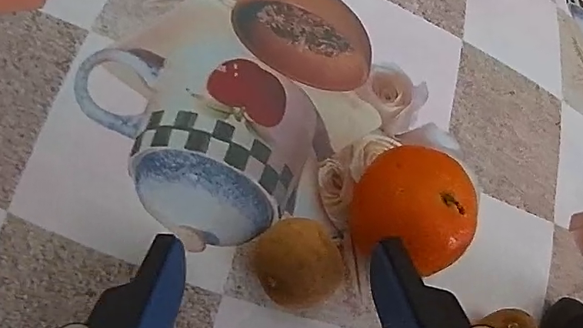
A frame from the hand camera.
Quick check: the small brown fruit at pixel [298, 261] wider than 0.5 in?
Yes.
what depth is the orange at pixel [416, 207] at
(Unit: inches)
The depth is 4.8 in.
